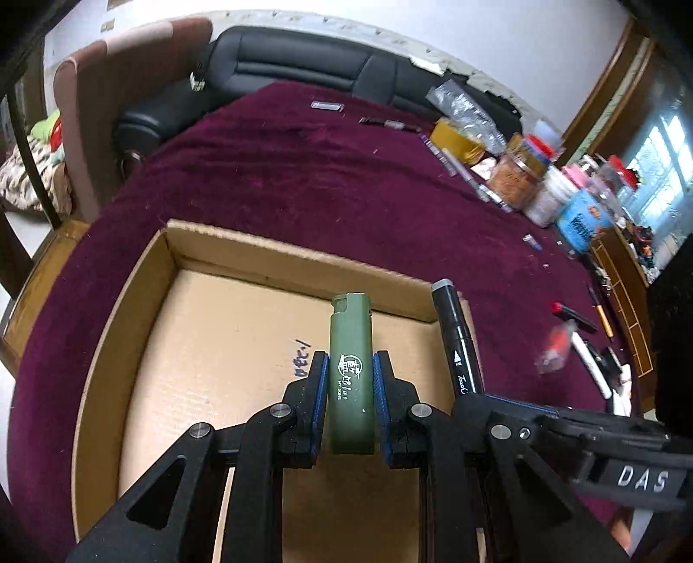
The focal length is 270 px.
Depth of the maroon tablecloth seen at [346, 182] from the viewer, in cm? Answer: Roughly 26.8 centimeters from the viewpoint.
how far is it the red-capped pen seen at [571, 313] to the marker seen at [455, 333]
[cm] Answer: Approximately 29.3 centimeters.
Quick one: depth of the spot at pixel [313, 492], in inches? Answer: Roughly 4.5 inches from the viewpoint.
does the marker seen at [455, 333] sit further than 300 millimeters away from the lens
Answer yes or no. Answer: No
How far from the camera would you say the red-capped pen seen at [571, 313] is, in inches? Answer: Depth: 10.7 inches.
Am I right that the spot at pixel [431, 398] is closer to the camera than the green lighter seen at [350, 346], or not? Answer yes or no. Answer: No
